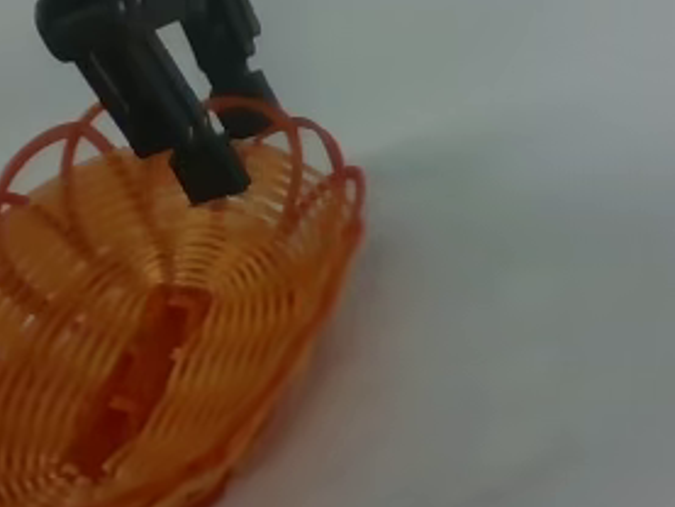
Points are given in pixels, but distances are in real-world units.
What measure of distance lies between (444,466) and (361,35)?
0.744ft

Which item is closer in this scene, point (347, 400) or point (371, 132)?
point (347, 400)

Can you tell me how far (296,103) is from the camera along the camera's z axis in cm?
52.5

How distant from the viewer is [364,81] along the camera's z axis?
528 mm

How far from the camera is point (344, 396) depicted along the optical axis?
1.318ft

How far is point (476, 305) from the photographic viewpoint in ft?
1.393

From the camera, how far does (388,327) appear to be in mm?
422

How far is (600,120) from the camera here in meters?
0.488

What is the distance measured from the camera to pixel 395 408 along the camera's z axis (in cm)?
39.5

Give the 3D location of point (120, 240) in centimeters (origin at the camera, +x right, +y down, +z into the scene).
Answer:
(-6.6, -0.4, 44.5)

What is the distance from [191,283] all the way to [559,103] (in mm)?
147

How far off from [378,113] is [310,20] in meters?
0.077

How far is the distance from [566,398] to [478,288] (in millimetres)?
53

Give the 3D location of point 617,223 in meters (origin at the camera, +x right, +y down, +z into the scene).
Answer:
(0.083, -0.009, 0.444)

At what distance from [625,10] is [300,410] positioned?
0.223 m

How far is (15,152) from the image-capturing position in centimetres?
52.3

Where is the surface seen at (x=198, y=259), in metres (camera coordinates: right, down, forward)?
(-0.041, 0.002, 0.437)

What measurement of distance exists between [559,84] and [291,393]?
0.548 ft

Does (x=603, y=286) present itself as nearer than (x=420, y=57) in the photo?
Yes

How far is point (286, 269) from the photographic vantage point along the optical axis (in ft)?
1.392
